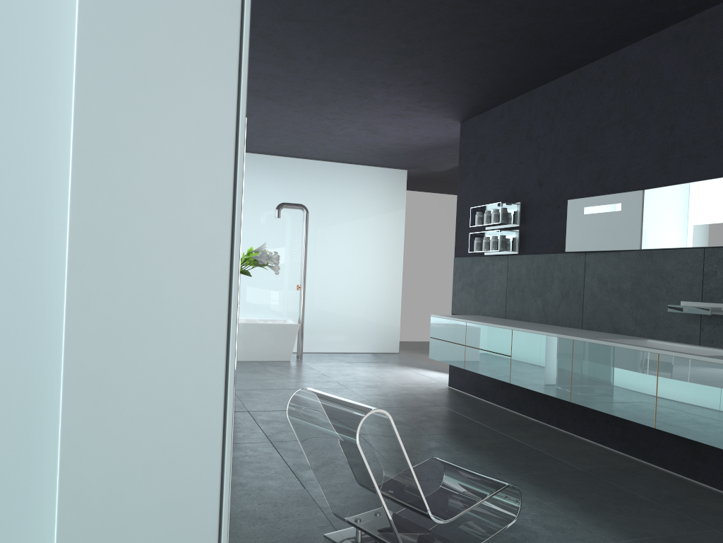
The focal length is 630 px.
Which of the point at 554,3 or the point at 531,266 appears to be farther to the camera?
the point at 531,266

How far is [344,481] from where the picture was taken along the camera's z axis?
3260 millimetres

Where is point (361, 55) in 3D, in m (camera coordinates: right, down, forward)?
(0.00, -2.36, 6.44)

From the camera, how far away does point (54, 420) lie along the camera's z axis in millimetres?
1341

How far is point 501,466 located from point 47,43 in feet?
15.8

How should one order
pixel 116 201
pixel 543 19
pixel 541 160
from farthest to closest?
1. pixel 541 160
2. pixel 543 19
3. pixel 116 201

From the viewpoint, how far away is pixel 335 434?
3.06m

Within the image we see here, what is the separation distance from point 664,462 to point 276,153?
342 inches

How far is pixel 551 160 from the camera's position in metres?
6.93

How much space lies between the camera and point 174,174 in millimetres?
1518

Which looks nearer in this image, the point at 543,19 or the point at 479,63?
the point at 543,19

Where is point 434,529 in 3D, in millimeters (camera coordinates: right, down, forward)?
(430, 1435, 3687)

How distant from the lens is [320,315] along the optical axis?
1234cm

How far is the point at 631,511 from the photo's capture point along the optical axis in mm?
4242

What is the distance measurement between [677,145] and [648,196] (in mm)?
484

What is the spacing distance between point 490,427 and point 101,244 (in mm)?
5684

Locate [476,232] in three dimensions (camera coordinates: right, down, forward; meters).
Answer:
(1.46, -0.66, 7.89)

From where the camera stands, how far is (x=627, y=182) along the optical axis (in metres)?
5.82

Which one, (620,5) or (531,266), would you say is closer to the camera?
(620,5)

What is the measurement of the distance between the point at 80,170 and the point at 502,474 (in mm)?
4305

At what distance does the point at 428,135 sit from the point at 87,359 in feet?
29.1

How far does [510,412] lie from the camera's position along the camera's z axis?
24.2 feet

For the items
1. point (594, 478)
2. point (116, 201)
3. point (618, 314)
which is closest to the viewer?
point (116, 201)
